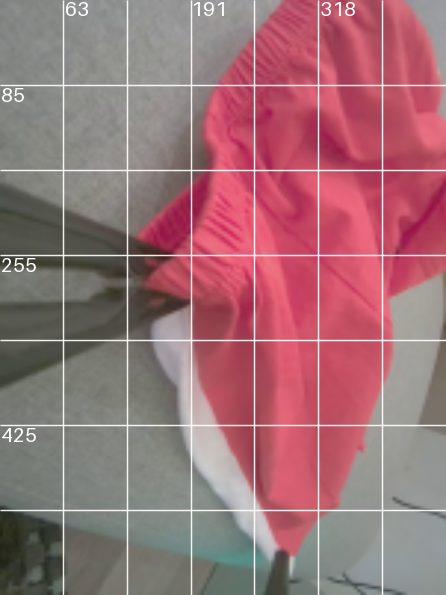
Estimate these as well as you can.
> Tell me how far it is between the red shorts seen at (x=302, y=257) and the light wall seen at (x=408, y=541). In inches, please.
38.7 in
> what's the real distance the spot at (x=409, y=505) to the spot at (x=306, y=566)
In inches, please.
26.9 in
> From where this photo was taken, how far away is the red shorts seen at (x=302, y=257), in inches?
6.0 in
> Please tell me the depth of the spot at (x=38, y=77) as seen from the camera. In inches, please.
3.7 in
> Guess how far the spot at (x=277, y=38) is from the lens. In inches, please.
4.5 in
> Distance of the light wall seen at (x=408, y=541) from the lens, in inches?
30.5 in
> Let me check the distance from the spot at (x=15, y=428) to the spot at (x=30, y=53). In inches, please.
5.5 in
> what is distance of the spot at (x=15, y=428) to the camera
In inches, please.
4.7 in
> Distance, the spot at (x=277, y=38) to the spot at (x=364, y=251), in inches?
4.0 in
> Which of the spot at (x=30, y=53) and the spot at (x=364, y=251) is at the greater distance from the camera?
the spot at (x=364, y=251)
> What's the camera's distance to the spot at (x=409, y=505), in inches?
32.1 in
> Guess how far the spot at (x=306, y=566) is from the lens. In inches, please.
12.9 in
